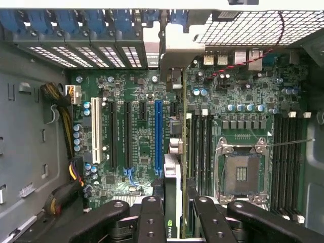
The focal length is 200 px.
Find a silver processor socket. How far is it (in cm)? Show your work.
Position in the image: (242, 169)
Edges: (214, 170), (268, 171)
Size in pixels = √((268 − 214)² + (171 − 170)²) = 54 px
Real size ≈ 7.6 cm
Distance = focal length × real size / size in pixels = 200 × 7.6 / 54 = 28.1 cm
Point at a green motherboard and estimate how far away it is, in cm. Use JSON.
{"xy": [137, 86], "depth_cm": 26.8}
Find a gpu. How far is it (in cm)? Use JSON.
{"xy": [172, 202], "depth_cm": 13.0}
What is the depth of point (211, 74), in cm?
24.5
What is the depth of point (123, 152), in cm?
27.3
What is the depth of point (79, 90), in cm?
26.0
